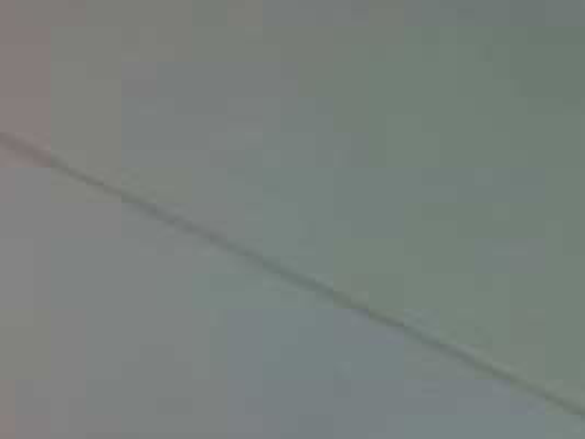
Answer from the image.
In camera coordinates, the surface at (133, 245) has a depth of 14 inches.
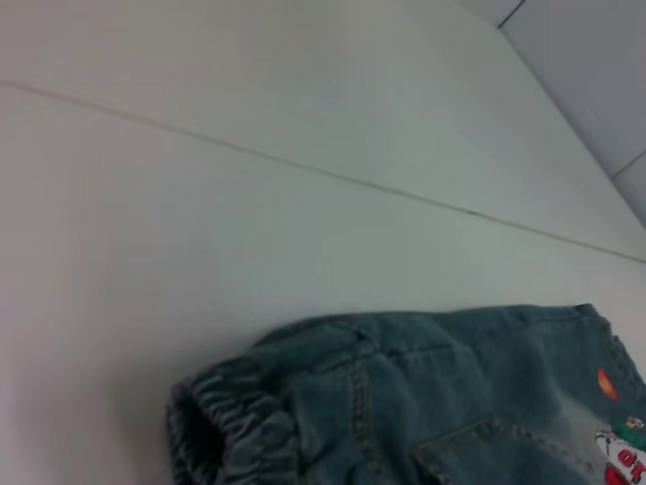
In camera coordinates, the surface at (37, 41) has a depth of 15 inches.
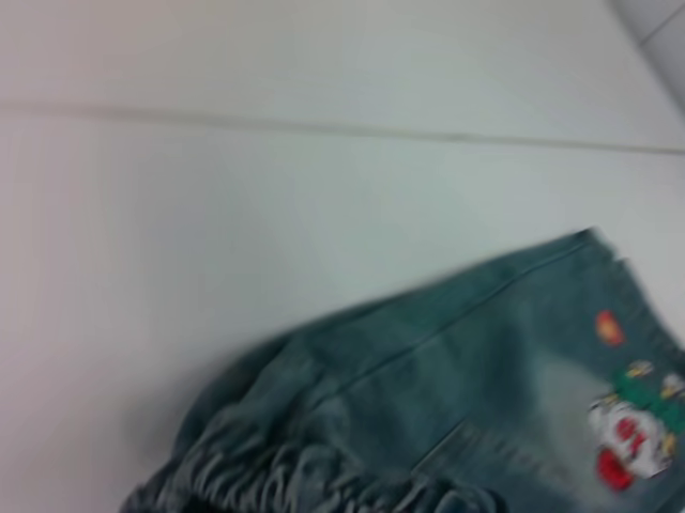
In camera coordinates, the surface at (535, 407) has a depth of 16 inches.
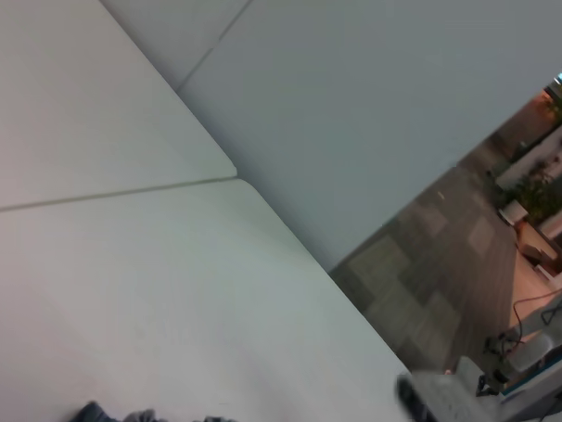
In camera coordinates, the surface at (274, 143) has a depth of 33 inches.
